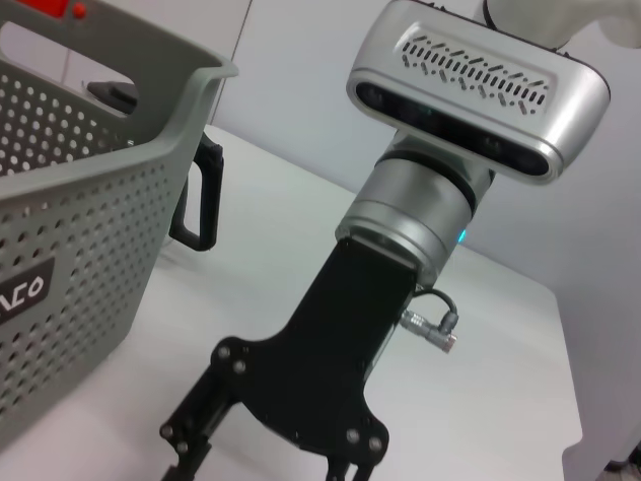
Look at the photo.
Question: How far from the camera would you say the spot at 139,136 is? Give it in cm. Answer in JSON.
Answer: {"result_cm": 40.0}

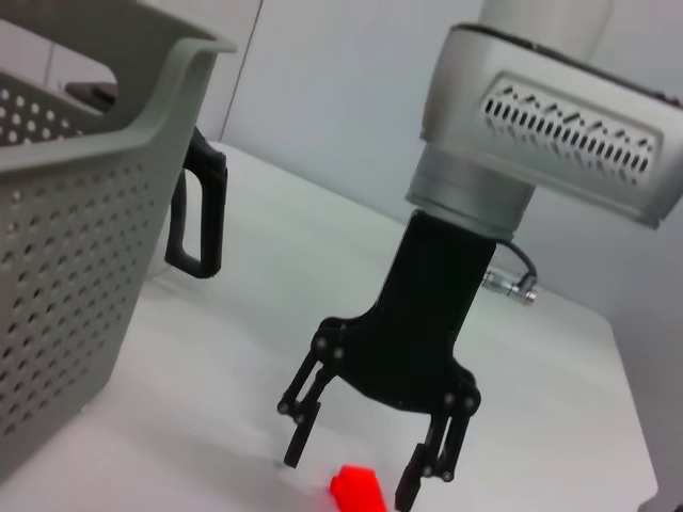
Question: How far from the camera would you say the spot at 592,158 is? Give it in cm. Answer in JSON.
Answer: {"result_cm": 25.5}

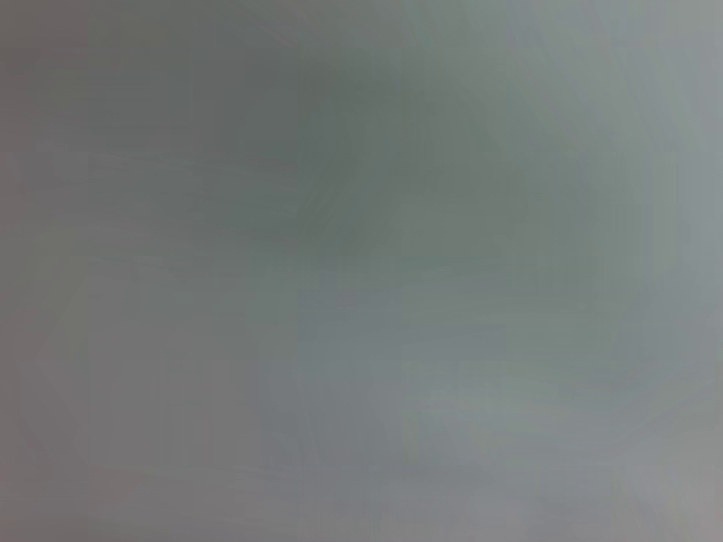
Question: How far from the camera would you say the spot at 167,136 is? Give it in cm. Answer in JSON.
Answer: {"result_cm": 24.8}

